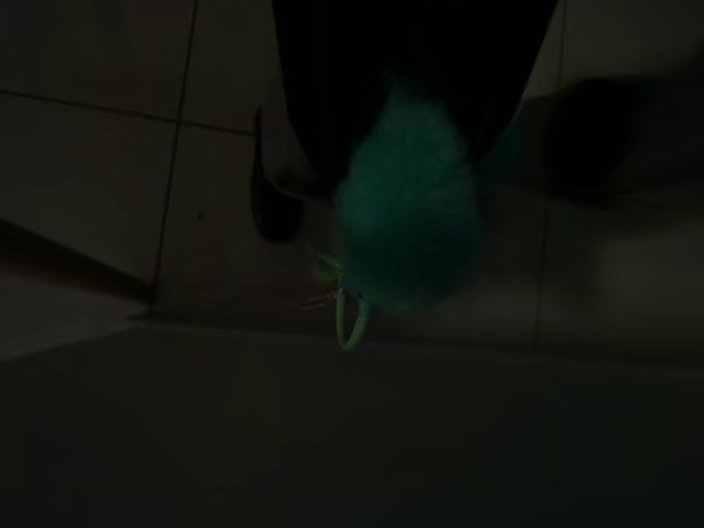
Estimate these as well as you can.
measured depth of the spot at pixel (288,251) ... 0.619 meters
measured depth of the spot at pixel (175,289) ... 0.593 meters
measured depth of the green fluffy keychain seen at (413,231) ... 0.072 meters
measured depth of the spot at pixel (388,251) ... 0.074 meters
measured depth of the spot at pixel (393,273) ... 0.075 meters
